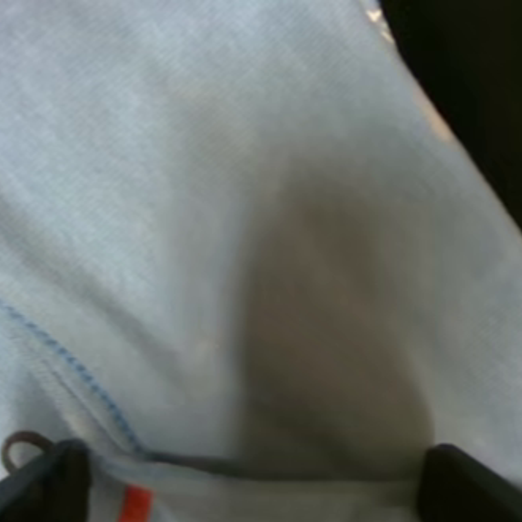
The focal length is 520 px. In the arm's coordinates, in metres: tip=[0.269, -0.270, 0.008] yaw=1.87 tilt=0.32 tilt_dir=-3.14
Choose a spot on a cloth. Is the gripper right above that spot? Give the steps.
Cloth: pixel (196, 269)
Where the gripper would land: (252, 470)
Gap right in the picture ≈ -0.010 m
Gap up in the picture ≈ 0.038 m
Picture right, in the arm's axes = (cos(yaw), sin(yaw)) = (cos(1.87), sin(1.87)) = (-0.295, 0.956)
Picture up, in the arm's axes = (-sin(yaw), cos(yaw)) = (-0.956, -0.295)
Move = gap right × picture right + gap up × picture up = -0.010 × (-0.295, 0.956) + 0.038 × (-0.956, -0.295) = (-0.033, -0.021) m
New position = tip + move = (0.269, -0.270) + (-0.033, -0.021) = (0.236, -0.291) m
Distance to move = √((-0.033)² + (-0.021)²) = 0.039 m
Lined up (within 0.02 m)? 0.039 ≥ 0.02, so no
